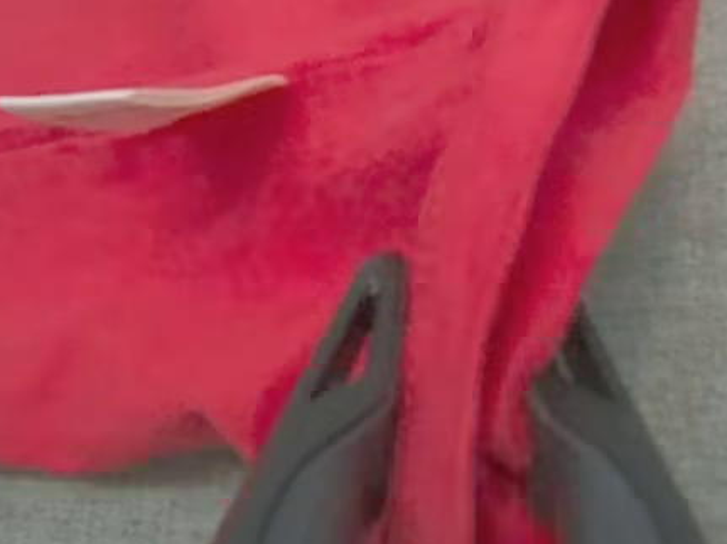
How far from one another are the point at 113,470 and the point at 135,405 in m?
0.014

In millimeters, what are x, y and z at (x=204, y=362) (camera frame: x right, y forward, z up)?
(-26, 140, -15)

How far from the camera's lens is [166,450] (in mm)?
143

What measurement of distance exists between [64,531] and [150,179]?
64mm

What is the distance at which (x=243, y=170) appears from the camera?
15.1 centimetres

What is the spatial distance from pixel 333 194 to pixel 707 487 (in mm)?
74

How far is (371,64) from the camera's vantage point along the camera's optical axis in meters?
0.144

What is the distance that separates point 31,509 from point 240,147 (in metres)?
0.073

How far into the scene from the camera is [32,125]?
0.175 meters

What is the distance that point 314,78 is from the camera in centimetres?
14.8

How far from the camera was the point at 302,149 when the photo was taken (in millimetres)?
146

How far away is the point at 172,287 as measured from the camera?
0.154 meters

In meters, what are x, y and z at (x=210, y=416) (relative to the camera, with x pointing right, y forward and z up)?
(-0.023, 0.133, -0.022)

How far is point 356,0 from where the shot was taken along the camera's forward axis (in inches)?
6.35
